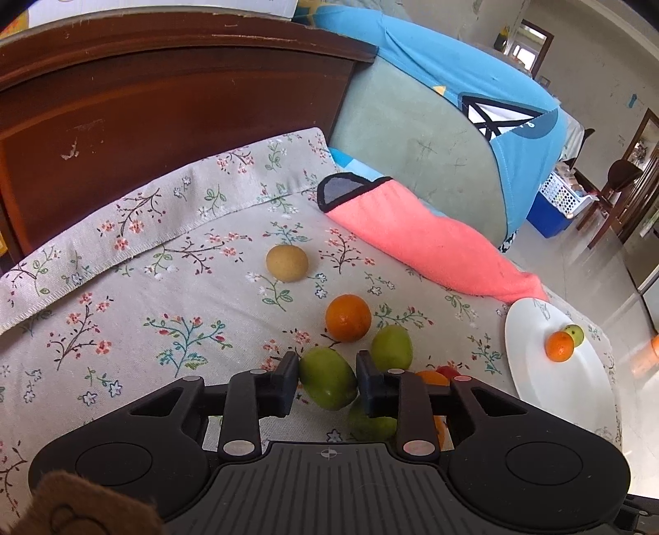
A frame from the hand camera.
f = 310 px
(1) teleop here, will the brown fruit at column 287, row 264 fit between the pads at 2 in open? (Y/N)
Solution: Y
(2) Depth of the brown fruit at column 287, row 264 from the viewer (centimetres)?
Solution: approx. 21.4 cm
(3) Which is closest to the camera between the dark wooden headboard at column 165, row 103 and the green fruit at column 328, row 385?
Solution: the green fruit
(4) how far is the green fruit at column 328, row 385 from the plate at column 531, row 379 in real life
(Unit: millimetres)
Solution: approx. 208 mm
